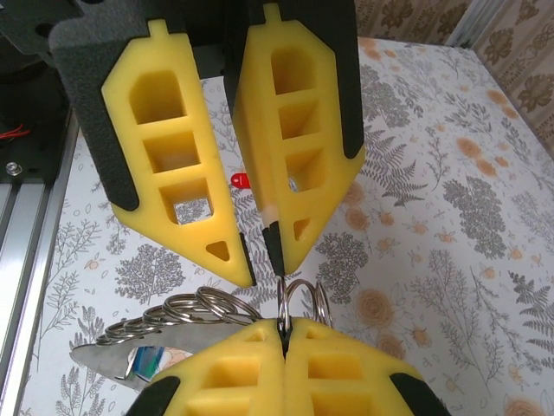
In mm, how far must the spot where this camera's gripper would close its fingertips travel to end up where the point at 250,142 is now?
57

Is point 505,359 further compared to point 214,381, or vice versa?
point 505,359

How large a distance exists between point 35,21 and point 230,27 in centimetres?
4.9

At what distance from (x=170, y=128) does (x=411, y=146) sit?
0.482 m

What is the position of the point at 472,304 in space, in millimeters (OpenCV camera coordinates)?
(215, 108, 374)

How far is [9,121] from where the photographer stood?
360 millimetres

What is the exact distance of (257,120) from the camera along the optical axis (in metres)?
0.086

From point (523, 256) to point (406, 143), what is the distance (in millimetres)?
213

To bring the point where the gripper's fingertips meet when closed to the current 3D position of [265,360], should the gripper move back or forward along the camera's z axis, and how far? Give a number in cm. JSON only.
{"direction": "back", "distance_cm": 2.4}

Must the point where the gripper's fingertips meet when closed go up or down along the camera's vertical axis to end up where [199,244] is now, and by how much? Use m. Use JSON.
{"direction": "up", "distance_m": 0.027}

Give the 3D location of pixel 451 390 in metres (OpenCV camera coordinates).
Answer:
(0.164, 0.174, 0.319)

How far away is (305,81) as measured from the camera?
3.34 inches

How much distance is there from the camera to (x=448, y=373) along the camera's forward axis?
328 mm

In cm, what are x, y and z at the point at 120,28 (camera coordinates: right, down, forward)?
(-3.2, -3.6, 6.7)

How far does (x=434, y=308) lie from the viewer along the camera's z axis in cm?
36.2

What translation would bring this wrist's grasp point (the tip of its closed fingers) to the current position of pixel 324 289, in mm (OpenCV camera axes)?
(45, 49, 256)

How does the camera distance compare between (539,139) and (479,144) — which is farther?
(539,139)

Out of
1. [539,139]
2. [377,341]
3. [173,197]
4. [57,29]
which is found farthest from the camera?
[539,139]

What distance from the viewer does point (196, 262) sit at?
0.271ft

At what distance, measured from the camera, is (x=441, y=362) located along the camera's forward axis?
332 mm

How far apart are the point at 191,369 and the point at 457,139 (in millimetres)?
565

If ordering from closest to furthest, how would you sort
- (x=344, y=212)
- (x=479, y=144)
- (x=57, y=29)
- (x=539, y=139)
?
(x=57, y=29)
(x=344, y=212)
(x=479, y=144)
(x=539, y=139)

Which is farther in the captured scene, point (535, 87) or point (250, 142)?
point (535, 87)

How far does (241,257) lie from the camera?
0.084 m

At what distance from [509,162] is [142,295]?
0.552m

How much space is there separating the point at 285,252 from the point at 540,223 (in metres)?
0.520

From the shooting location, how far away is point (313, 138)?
0.274 feet
